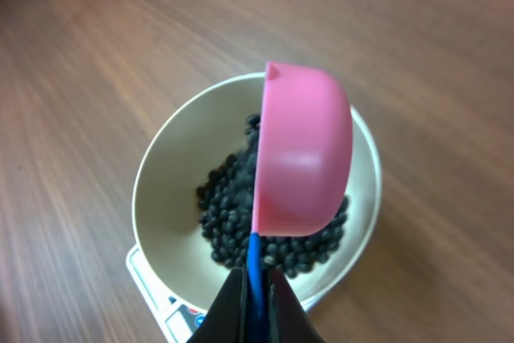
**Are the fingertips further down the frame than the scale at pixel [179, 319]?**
No.

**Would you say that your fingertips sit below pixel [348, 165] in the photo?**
Yes.

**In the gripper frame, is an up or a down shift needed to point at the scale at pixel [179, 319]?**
Go down.

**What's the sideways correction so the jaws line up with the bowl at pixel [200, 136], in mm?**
It comes to 49mm left.

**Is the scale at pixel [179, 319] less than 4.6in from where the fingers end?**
No.

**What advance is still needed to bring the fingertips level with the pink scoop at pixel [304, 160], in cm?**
That'd be 1.8cm.

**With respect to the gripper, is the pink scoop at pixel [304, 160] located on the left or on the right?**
Easy: right.

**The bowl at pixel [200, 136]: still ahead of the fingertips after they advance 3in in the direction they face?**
Yes.

